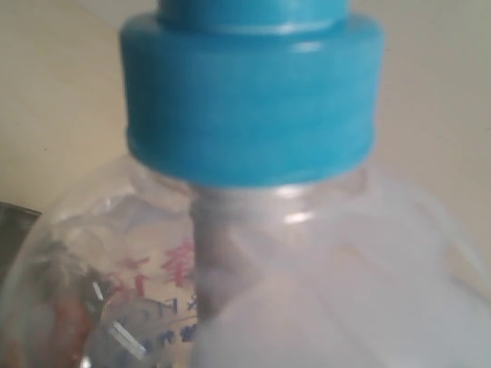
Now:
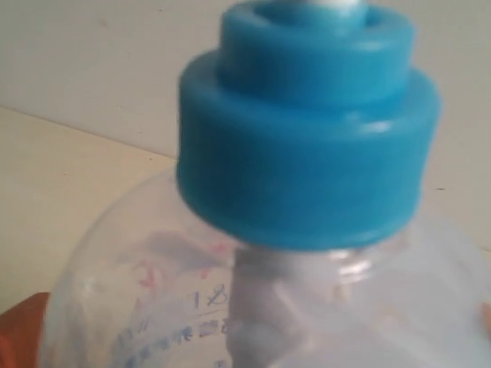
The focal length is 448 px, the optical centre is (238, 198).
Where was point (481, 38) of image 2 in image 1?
out of view
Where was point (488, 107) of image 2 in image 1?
out of view
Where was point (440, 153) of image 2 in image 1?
out of view
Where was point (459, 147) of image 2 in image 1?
out of view
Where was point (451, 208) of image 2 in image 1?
out of view
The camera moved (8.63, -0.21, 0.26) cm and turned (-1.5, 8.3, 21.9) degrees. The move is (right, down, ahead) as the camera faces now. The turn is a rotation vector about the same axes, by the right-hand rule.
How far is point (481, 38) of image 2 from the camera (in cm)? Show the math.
Same point in image 1: out of view, so can't triangulate
Estimated depth ≈ 28.5 cm
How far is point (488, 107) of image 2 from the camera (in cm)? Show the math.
Same point in image 1: out of view, so can't triangulate
Estimated depth ≈ 30.4 cm
